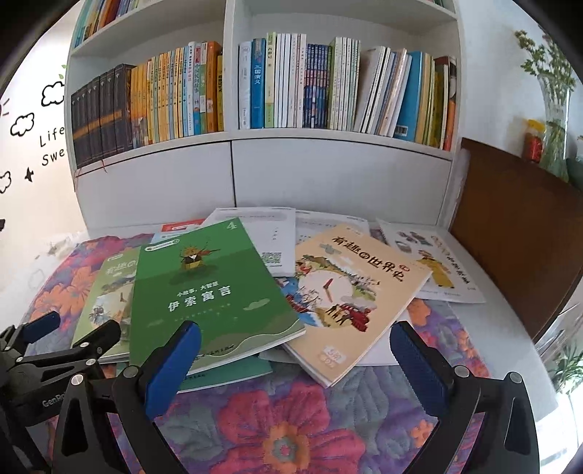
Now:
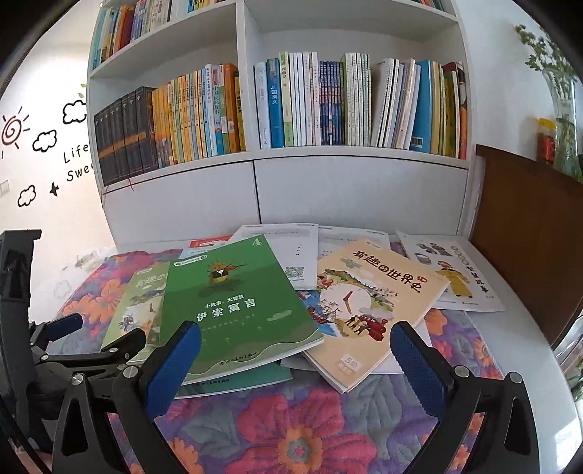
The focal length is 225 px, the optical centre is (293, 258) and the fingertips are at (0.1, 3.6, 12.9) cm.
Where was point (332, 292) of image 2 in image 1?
[311, 280]
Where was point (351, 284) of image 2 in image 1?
[331, 272]
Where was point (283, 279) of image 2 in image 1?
[260, 265]
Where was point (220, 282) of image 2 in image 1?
[193, 268]
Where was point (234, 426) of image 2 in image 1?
[214, 425]
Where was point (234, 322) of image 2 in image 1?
[208, 312]
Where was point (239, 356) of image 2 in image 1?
[215, 349]
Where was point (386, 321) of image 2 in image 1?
[368, 310]
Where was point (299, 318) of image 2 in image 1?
[278, 307]
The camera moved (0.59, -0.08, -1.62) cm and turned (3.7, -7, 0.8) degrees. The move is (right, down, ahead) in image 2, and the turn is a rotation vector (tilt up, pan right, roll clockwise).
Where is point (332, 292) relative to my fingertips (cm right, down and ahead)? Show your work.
Same point in image 1: (311, 280)
Lens distortion: small
Without the rotation = (311, 280) rotated by (-3.7, 7, -0.8) degrees = (340, 295)
Parallax in x = 340 - 332 = 8 px, too small to triangulate
Depth by eye: about 27.5 cm
Right of the camera = (x - centre x) * depth / focal length = (332 - 293) * 27.5 / 225 = 4.8 cm
Down from the camera = (y - centre y) * depth / focal length = (292 - 258) * 27.5 / 225 = 4.2 cm
From the fingertips = (right, down, depth) - fingertips = (4.8, 4.2, 27.5) - (0.1, 3.6, 12.9) = (4.7, 0.6, 14.6) cm
Is that point where the fingertips would close? no
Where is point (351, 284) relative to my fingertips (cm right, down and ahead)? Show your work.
Same point in image 1: (331, 272)
Lens distortion: too large to triangulate
Depth by eye: about 28.5 cm
Right of the camera: about 7.5 cm
Down from the camera: about 3.5 cm
From the fingertips = (right, down, depth) - fingertips = (7.5, 3.5, 28.5) - (0.1, 3.6, 12.9) = (7.4, -0.1, 15.6) cm
Is that point where the fingertips would close? no
